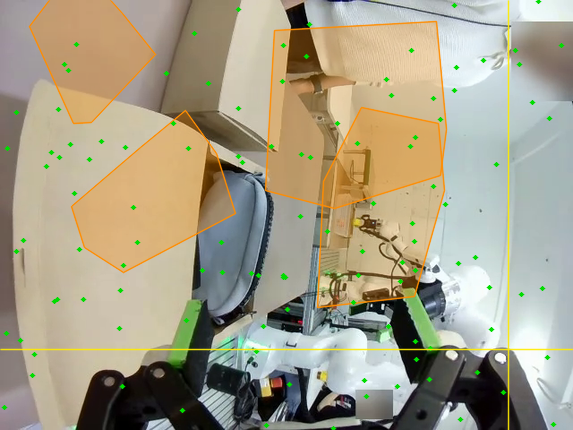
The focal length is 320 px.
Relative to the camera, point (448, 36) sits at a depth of 0.59 metres.
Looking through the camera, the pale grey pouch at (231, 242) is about 0.43 metres away.
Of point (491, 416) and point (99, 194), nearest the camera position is point (491, 416).
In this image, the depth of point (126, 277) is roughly 0.23 metres.
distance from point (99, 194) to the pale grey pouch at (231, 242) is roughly 0.24 metres
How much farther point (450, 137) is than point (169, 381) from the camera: 3.12 metres.
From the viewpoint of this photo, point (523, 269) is 2.48 metres away.
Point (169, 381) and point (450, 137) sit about 3.75 metres from each other.
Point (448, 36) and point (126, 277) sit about 0.76 metres from each other.
